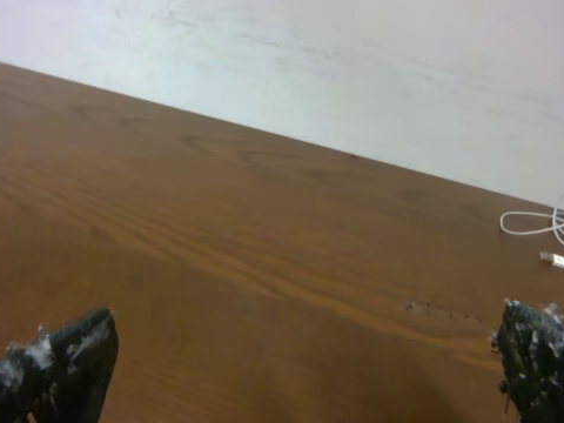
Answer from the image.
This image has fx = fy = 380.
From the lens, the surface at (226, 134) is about 615mm away.
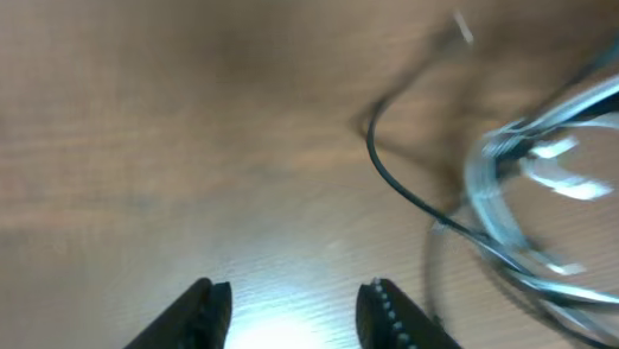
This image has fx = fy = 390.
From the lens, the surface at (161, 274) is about 260mm away.
